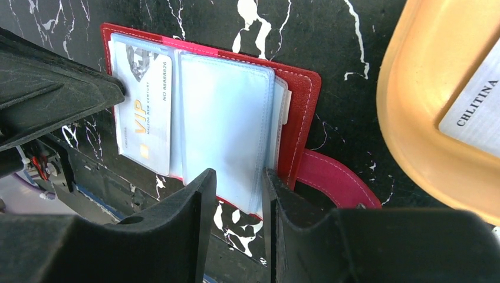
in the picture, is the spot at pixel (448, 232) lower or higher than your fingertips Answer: The spot at pixel (448, 232) is lower in the picture.
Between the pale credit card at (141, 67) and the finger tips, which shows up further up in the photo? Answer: In the photo, the pale credit card at (141, 67) appears further up.
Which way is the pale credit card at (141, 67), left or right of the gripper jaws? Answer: Pretty sure it's left.
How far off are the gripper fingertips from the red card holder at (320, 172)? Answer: The gap is 4.7 centimetres.
